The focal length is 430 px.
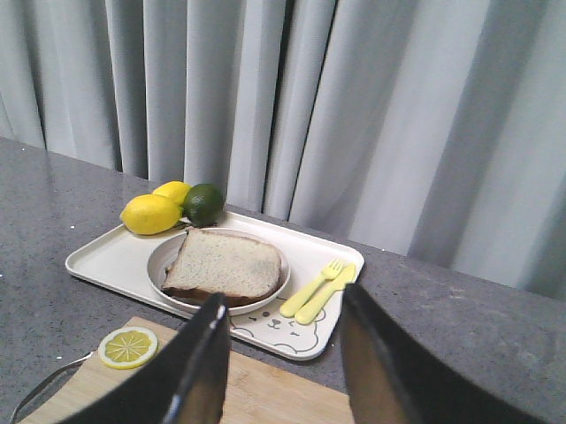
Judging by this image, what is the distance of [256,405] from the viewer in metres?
0.418

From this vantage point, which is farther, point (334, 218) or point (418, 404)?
point (334, 218)

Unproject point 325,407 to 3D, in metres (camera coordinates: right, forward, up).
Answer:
(0.043, 0.422, -0.198)

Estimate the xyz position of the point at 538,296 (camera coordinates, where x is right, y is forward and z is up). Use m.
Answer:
(0.390, 0.665, -0.143)

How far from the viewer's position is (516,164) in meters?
0.659

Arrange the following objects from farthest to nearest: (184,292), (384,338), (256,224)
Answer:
(256,224)
(184,292)
(384,338)

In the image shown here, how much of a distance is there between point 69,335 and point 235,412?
218 mm

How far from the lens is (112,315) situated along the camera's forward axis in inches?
20.75

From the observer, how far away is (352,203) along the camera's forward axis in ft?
2.643

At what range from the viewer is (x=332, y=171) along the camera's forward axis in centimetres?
75.7

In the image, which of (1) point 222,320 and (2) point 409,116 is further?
(2) point 409,116

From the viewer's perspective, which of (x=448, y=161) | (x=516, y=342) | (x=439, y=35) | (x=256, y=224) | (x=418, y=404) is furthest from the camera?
(x=256, y=224)

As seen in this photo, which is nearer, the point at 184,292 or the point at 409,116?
the point at 184,292

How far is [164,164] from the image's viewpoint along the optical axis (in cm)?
89.9

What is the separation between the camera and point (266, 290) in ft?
1.769

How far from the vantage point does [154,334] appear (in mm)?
480

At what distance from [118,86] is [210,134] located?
0.203 m

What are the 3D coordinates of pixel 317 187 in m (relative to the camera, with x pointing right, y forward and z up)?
(0.064, 0.763, 0.025)

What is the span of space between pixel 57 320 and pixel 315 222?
45.0 cm

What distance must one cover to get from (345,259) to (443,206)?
185mm

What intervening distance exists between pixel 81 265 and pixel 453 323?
51.2cm

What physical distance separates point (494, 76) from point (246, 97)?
37.8cm

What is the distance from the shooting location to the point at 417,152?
0.687 meters
